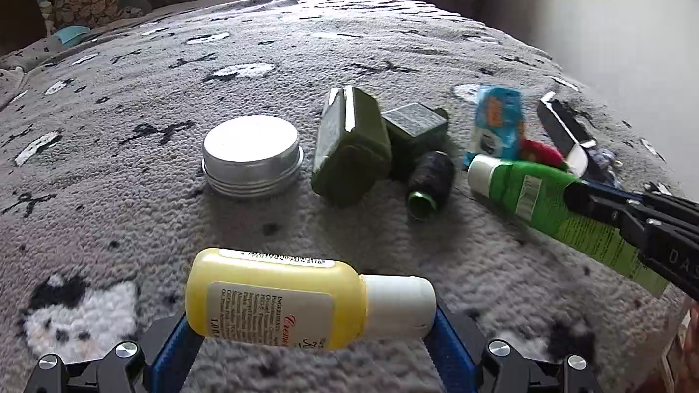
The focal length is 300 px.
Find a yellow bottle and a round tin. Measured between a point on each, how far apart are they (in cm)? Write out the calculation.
Yellow bottle: at (243, 296), depth ≈ 8.4 cm
Round tin: at (252, 154), depth ≈ 18.0 cm
Gap across the image ≈ 6.1 cm
Depth gap = 18.0 − 8.4 = 9.6 cm
Straight-line distance = √(gap across the image² + depth gap²) = √(6.1² + 9.6²) = 11.4 cm
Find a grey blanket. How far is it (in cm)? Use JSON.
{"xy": [69, 210], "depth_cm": 18.6}
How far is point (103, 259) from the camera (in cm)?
15.4
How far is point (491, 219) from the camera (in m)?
0.178
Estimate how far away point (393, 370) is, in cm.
11.5
